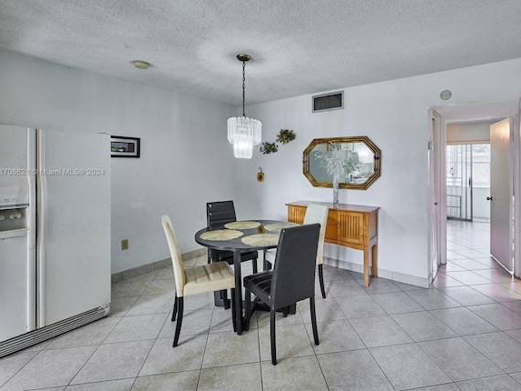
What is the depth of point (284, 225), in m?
3.035
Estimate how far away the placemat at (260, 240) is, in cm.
248.0
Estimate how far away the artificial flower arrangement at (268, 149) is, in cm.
454.3
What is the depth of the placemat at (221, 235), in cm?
265.0
